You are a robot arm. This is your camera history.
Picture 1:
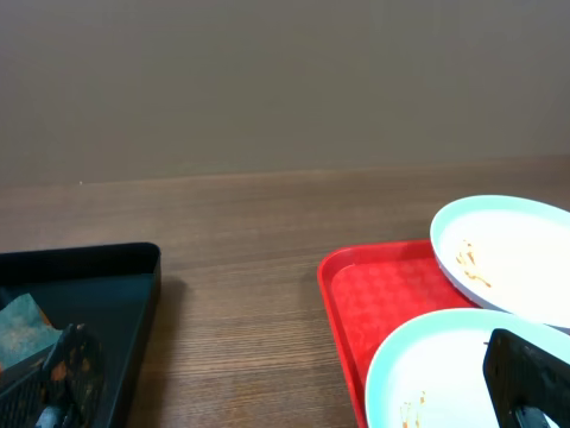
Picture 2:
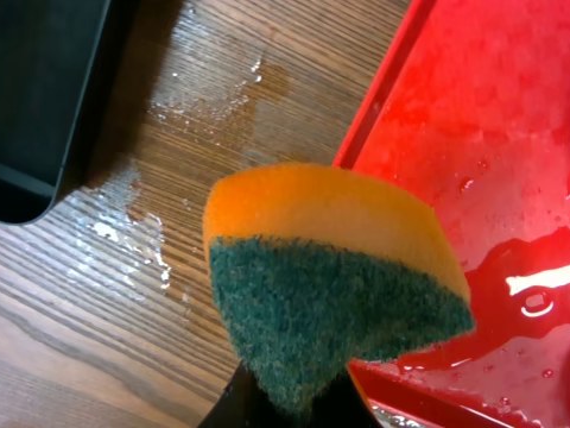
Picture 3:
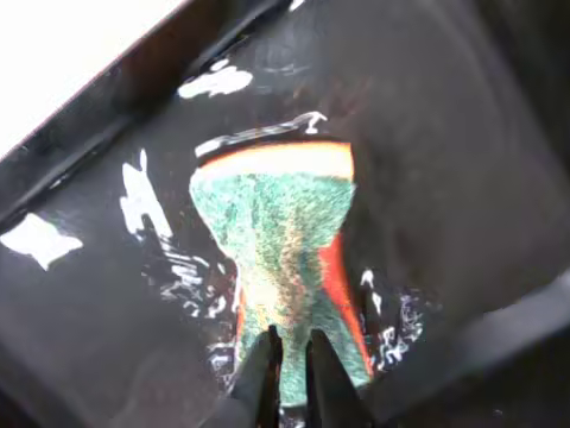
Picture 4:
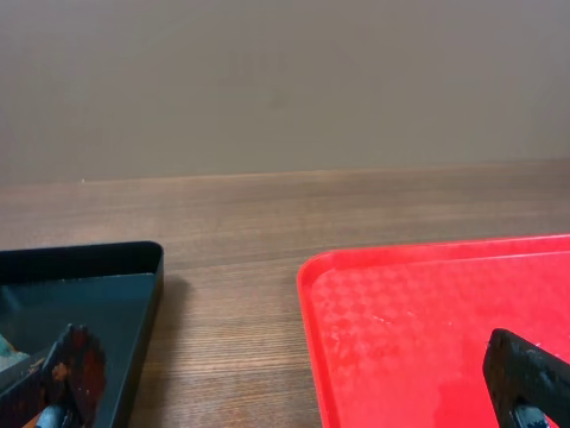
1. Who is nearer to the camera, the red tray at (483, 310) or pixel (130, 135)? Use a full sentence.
When the red tray at (483, 310) and pixel (130, 135) are compared by distance to the camera, the closer is the red tray at (483, 310).
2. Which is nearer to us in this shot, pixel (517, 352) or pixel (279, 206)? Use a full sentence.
Of pixel (517, 352) and pixel (279, 206), the camera is closer to pixel (517, 352).
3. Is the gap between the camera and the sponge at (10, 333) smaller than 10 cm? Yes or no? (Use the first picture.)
No
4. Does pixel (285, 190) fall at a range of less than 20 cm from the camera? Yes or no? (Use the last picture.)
No
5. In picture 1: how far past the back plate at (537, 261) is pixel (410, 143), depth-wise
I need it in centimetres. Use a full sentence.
Relative to the camera, pixel (410, 143) is deeper than the back plate at (537, 261) by 23.4 cm.
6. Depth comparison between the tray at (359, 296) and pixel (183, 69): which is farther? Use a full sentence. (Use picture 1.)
Given the tray at (359, 296) and pixel (183, 69), the farther one from the lens is pixel (183, 69).
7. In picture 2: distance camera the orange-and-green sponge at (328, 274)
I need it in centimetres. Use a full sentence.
By my estimate, the orange-and-green sponge at (328, 274) is 6.1 cm from the camera.
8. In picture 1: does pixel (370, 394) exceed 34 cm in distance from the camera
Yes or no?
No
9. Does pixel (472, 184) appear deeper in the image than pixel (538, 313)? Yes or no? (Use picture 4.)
Yes
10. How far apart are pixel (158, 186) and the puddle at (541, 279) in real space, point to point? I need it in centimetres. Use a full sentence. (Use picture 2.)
Taking depth into account, pixel (158, 186) and the puddle at (541, 279) are 24.7 cm apart.
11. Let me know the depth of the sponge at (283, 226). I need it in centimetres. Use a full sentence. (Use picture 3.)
From the lens, the sponge at (283, 226) is about 12.1 cm away.
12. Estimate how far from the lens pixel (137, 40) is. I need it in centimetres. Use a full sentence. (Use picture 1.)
The range from the camera to pixel (137, 40) is 51.1 cm.
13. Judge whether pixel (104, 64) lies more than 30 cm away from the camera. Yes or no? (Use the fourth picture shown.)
Yes
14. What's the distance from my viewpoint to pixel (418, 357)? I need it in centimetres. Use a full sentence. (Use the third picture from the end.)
Pixel (418, 357) has a depth from the camera of 25.8 cm.
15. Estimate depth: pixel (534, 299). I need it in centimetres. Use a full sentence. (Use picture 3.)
Seen from the camera, pixel (534, 299) lies at a depth of 15.8 cm.
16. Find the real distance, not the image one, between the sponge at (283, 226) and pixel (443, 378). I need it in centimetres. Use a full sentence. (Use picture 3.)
Measured point to point, the sponge at (283, 226) and pixel (443, 378) are 10.9 cm apart.
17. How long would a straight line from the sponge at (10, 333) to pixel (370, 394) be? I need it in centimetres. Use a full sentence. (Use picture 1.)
distance from the sponge at (10, 333) to pixel (370, 394) is roughly 26.2 cm
